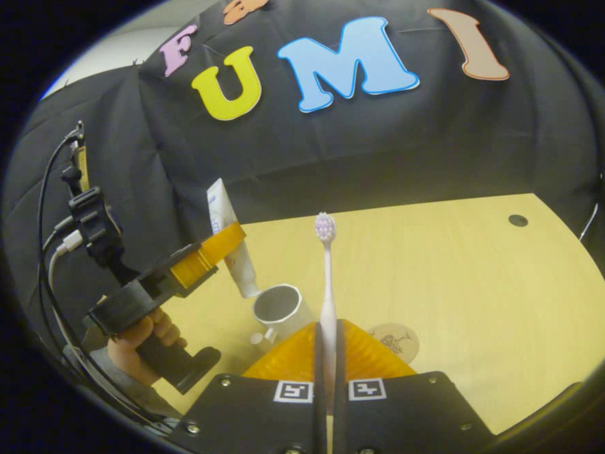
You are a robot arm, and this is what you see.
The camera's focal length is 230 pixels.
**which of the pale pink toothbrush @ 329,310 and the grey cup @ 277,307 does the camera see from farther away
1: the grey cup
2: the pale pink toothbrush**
1

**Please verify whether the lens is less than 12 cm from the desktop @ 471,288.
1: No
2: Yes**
1

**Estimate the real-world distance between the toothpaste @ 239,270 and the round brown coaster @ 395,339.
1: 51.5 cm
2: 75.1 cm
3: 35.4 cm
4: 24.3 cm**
4

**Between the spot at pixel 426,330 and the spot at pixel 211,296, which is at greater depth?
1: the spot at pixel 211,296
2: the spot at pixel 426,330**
1

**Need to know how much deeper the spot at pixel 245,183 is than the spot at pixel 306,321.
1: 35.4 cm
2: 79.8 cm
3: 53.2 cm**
3

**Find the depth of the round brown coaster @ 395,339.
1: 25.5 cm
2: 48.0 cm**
1

